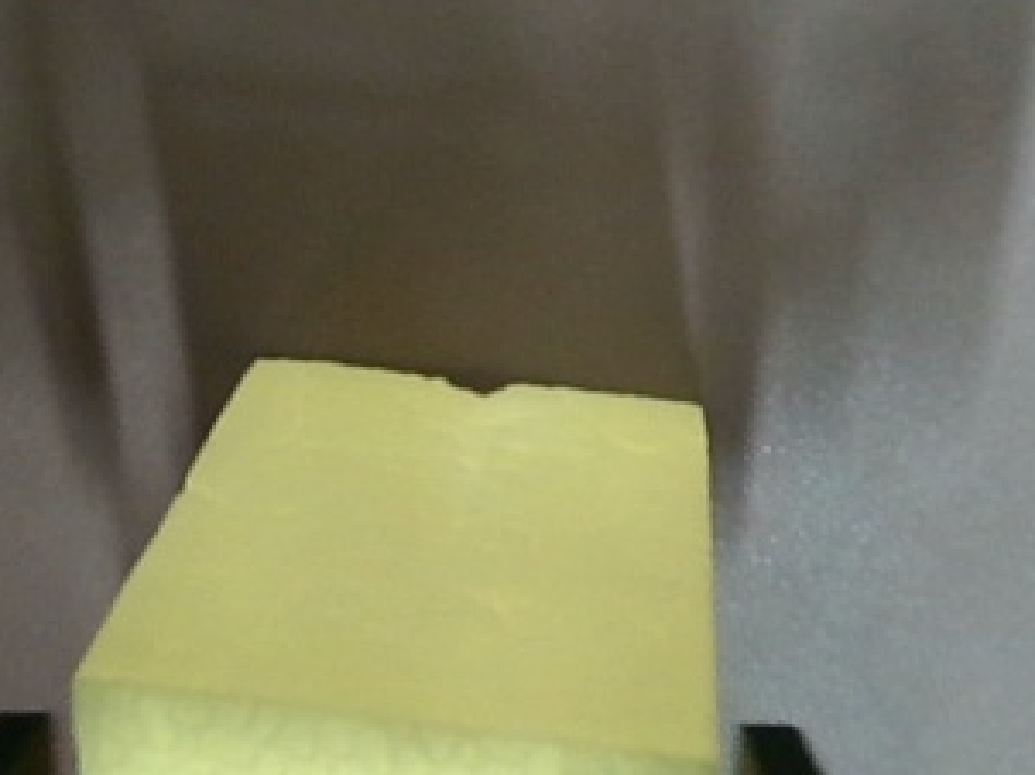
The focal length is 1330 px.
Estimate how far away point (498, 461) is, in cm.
15.4
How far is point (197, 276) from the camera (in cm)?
17.0
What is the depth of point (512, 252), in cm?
16.3
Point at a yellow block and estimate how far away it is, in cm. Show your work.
Position in the image: (406, 735)
Opposite edges: (77, 737), (717, 737)
Size in the image = 717 - 77 = 640 px
Real size ≈ 5.7 cm
Distance from the camera = focal length · real size / size in the image = 1330 · 5.7 / 640 = 11.8 cm
